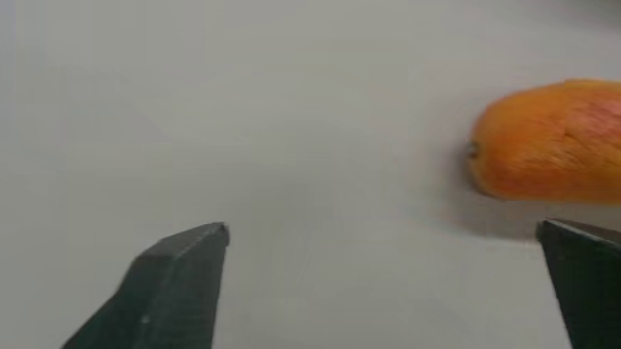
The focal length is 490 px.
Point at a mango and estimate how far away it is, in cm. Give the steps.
Pixel: (603, 142)
Edge pixels: (592, 202), (598, 81)
Size in the image = √((598 - 592)² + (202 - 81)²) = 121 px
True size ≈ 4.3 cm
Depth = focal length · true size / size in the image = 490 · 4.3 / 121 = 17.4 cm
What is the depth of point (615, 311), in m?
0.073
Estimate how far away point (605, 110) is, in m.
0.163
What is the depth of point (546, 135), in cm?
16.6
